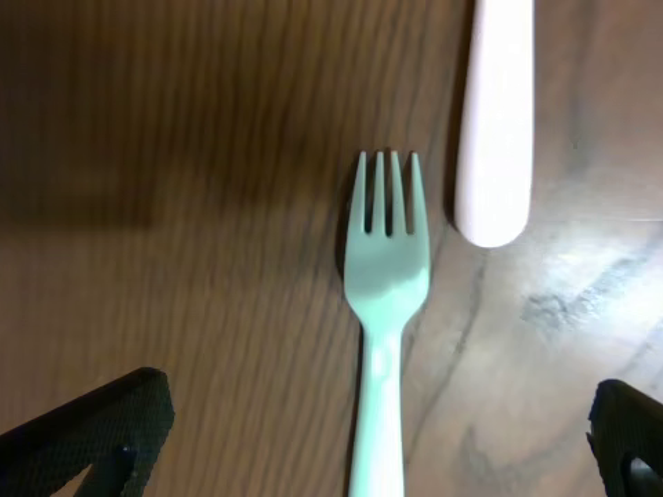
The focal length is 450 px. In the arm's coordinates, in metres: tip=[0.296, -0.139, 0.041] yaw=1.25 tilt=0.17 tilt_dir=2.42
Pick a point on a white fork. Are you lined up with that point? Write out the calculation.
White fork: pixel (386, 260)
Where the gripper would land: (367, 320)
Gap right in the picture ≈ 0.006 m
Gap up in the picture ≈ 0.020 m
Picture right, in the arm's axes = (cos(yaw), sin(yaw)) = (cos(1.25), sin(1.25)) = (0.315, 0.949)
Picture up, in the arm's axes = (-sin(yaw), cos(yaw)) = (-0.949, 0.315)
Move = gap right × picture right + gap up × picture up = 0.006 × (0.315, 0.949) + 0.020 × (-0.949, 0.315) = (-0.017, 0.012) m
Goal = tip + move = (0.296, -0.139) + (-0.017, 0.012) = (0.279, -0.127) m
Distance to move = √((-0.017)² + 0.012²) = 0.021 m
Lined up (within 0.02 m)? 0.021 ≥ 0.02, so no
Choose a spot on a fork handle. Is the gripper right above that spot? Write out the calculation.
Fork handle: pixel (376, 470)
Where the gripper would land: (367, 320)
Gap right in the picture ≈ 0.004 m
Gap up in the picture ≈ -0.065 m
Picture right, in the arm's axes = (cos(yaw), sin(yaw)) = (cos(1.25), sin(1.25)) = (0.315, 0.949)
Picture up, in the arm's axes = (-sin(yaw), cos(yaw)) = (-0.949, 0.315)
Move = gap right × picture right + gap up × picture up = 0.004 × (0.315, 0.949) + (-0.065) × (-0.949, 0.315) = (0.063, -0.017) m
Goal = tip + move = (0.296, -0.139) + (0.063, -0.017) = (0.359, -0.156) m
Distance to move = √(0.063² + (-0.017)²) = 0.065 m
Lined up (within 0.02 m)? 0.065 ≥ 0.02, so no
